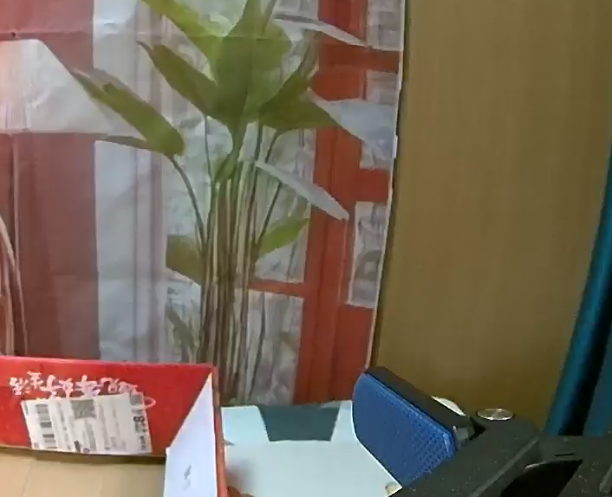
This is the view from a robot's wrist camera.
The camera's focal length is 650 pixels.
In this picture, how far from the camera is the point at (185, 40) (mm)? Format: JSON
Answer:
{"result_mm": 759}
In this picture, how far from the camera is the point at (53, 56) (mm)? Format: JSON
Answer:
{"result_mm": 733}
In this picture, how far from the camera is the point at (369, 402) (mm)? Format: JSON
Answer:
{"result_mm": 124}
In this picture, how far from the camera is the point at (529, 81) (mm)? Format: JSON
Answer:
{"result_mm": 771}
In this picture, how far from the camera is the point at (413, 177) (mm)? Format: JSON
Answer:
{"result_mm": 855}
In this picture, how far from the camera is the point at (98, 259) (mm)? Format: JSON
Answer:
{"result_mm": 839}
